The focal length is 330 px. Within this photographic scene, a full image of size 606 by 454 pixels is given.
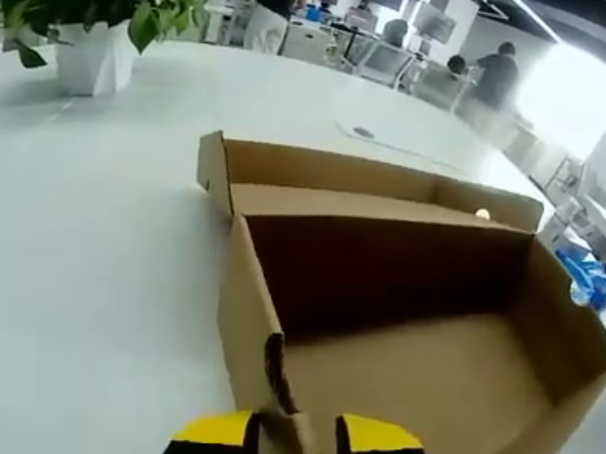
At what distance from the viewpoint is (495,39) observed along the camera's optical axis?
3978 millimetres

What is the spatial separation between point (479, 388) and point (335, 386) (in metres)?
0.115

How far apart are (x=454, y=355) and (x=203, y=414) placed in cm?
17.8

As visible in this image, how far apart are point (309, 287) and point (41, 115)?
46.2 centimetres

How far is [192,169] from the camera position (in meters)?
0.326

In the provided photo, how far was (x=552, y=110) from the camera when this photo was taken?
3.375m

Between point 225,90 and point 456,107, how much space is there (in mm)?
3102

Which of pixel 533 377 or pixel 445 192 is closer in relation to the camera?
pixel 533 377

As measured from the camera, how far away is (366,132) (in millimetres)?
574

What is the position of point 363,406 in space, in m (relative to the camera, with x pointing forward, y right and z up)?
(0.163, 0.035, -0.101)

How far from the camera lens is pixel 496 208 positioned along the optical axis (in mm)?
306

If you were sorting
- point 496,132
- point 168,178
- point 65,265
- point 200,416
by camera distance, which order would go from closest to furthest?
point 200,416 → point 65,265 → point 168,178 → point 496,132

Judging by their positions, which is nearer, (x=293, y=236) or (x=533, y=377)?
(x=293, y=236)

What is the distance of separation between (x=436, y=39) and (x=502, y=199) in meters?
3.520

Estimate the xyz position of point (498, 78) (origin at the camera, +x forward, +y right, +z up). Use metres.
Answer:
(2.539, 1.884, 1.509)

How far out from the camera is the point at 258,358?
0.378 feet

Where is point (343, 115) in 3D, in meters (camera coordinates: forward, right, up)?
(0.612, 0.078, 0.220)

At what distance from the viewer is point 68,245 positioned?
8.11 inches

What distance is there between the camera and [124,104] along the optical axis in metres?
0.414

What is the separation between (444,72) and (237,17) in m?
1.891

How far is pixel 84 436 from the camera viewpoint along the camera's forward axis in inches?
4.58

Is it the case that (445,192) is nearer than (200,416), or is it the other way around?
(200,416)

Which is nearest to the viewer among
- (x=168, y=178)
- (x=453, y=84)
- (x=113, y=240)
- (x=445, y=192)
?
(x=113, y=240)
